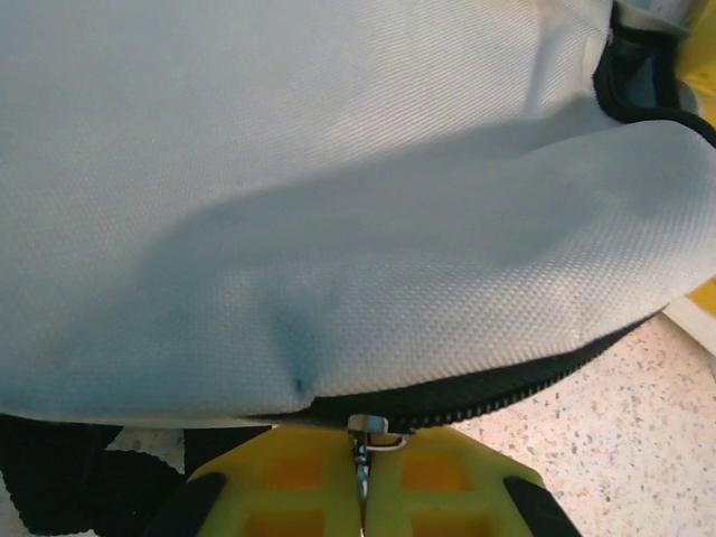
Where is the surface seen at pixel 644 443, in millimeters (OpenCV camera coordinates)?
(128, 78, 192)

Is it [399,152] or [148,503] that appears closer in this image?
[148,503]

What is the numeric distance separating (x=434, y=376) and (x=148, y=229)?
0.266 feet

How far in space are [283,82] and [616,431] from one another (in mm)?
194

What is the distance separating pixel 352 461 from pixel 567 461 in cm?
14.3

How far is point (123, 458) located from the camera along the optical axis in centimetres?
10.5

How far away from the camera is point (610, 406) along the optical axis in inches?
7.34

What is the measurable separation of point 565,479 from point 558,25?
18.3cm

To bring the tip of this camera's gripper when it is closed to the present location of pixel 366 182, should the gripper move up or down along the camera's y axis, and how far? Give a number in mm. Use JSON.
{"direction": "up", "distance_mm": 60}

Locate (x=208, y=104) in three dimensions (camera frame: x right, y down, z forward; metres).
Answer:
(-0.045, -0.049, 0.129)

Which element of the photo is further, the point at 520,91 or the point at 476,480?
the point at 520,91

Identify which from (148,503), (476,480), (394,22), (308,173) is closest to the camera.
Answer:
(476,480)

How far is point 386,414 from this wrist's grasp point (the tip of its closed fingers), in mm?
28

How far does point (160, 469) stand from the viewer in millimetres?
108

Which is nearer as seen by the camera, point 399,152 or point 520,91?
point 399,152

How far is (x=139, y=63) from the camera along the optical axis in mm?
123

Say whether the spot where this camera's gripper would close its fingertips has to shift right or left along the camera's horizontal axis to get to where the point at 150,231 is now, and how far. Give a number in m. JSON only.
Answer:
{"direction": "left", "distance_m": 0.054}

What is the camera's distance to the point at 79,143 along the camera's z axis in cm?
11.3

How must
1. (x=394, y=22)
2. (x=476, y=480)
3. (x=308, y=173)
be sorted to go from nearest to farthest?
1. (x=476, y=480)
2. (x=308, y=173)
3. (x=394, y=22)

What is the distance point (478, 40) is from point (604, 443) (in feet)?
0.563

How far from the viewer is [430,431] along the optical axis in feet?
0.248

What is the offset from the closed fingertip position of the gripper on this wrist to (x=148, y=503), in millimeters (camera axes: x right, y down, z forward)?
(-51, 22, 10)

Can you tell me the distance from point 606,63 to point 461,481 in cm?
19.1

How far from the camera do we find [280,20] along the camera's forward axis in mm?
139

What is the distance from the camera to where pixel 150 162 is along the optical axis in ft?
0.388

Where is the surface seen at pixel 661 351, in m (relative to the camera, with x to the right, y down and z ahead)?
(0.145, 0.040, 0.206)

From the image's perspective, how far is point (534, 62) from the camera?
0.565 ft
